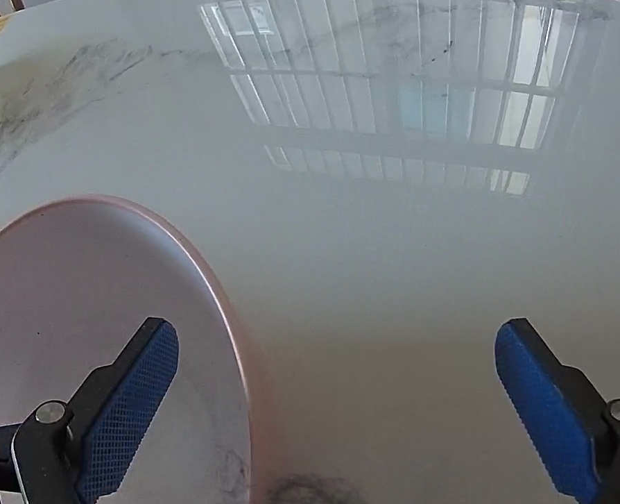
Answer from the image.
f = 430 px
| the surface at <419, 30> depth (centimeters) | 23.2 |
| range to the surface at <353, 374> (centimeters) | 16.3 |
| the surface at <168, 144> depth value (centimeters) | 23.8 |
